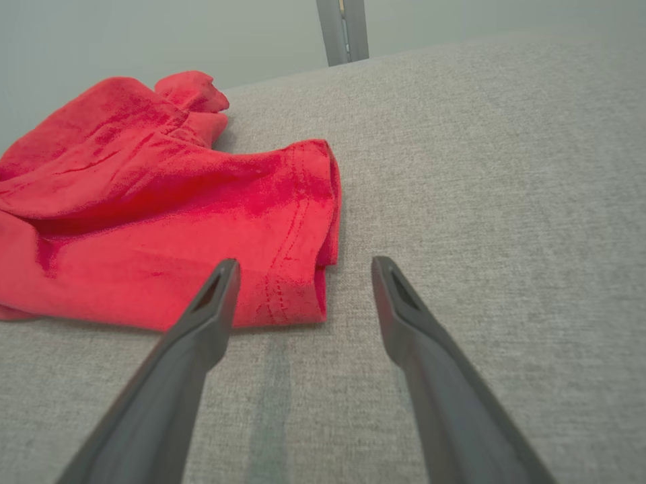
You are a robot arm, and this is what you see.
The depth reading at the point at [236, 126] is 0.256 m.
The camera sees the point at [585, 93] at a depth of 0.198 m.
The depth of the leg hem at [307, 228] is 0.138 m.
